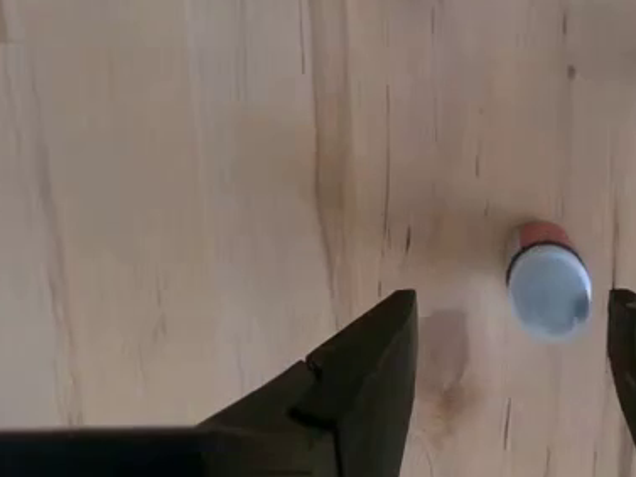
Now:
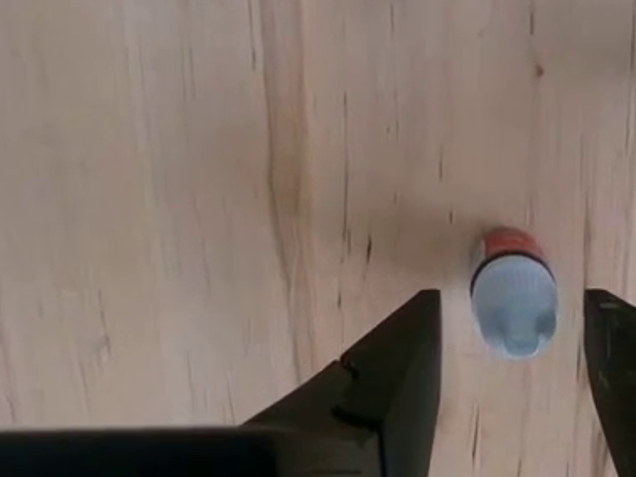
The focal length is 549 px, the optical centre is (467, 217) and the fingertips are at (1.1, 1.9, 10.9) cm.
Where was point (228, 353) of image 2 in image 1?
[276, 337]
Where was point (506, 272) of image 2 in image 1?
[541, 260]
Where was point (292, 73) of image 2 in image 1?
[339, 76]
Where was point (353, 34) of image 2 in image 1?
[396, 39]
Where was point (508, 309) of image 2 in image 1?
[542, 295]
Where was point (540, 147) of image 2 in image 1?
[572, 144]
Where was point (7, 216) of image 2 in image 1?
[76, 208]
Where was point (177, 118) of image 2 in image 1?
[232, 116]
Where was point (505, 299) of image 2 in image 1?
[539, 285]
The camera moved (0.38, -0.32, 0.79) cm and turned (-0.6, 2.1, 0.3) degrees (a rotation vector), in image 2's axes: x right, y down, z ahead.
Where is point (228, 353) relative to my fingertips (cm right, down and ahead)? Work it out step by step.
Same point in image 1: (276, 337)
Lens distortion: small
With the camera's turn undone = (276, 337) rotated by (0.6, -2.1, -0.3) degrees = (254, 334)
Shift in x = 254 - 228 = 26 px
Pixels from centre = 254 - 467 = -213 px
Depth = (focal length * move right - pixels from centre * move ahead) / shift = (549 * 0.38 - (-213) * 0.79) / 26 = (208.62 - (-168.27)) / 26 = 376.89 / 26 = 14.5 cm
Right of the camera = (x - centre x) * depth / focal length = (228 - 467) * 14.5 / 549 = -6.3 cm
Down from the camera = (y - centre y) * depth / focal length = (353 - 217) * 14.5 / 549 = 3.6 cm
From the fingertips = (right, down, depth) - fingertips = (-6.3, 3.6, 14.5) - (1.1, 1.9, 10.9) = (-7.4, 1.7, 3.6) cm
Would the fingertips close on that exact spot? no
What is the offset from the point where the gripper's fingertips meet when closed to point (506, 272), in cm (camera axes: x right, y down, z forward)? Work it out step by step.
Same point in image 1: (541, 260)
Lens distortion: small
With the camera's turn undone = (541, 260) rotated by (0.6, -2.1, -0.3) degrees = (521, 254)
Shift in y = 254 - 272 = -18 px
Pixels from centre = 254 - 217 = 37 px
Depth = (focal length * move down - pixels from centre * move ahead) / shift = (549 * (-0.32) - 37 * 0.79) / (-18) = (-175.68 - 29.23) / (-18) = -204.91 / (-18) = 11.4 cm
Right of the camera = (x - centre x) * depth / focal length = (506 - 467) * 11.4 / 549 = 0.8 cm
Down from the camera = (y - centre y) * depth / focal length = (272 - 217) * 11.4 / 549 = 1.1 cm
From the fingertips = (right, down, depth) - fingertips = (0.8, 1.1, 11.4) - (1.1, 1.9, 10.9) = (-0.3, -0.8, 0.5) cm
Would the fingertips close on that exact spot? maybe
